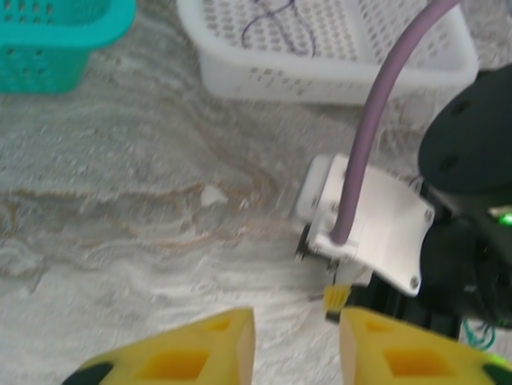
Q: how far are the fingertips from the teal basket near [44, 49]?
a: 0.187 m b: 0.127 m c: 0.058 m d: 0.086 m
a

